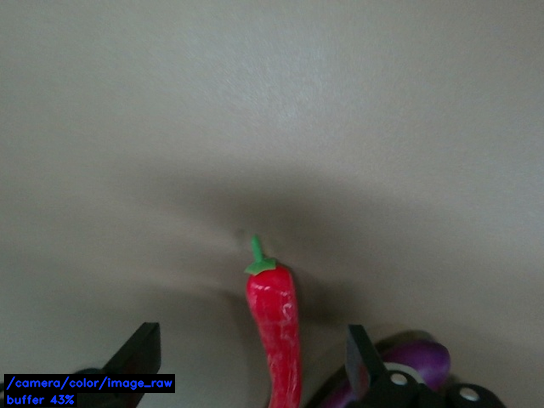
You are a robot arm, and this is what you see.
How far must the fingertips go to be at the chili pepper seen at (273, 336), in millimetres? 54 millimetres
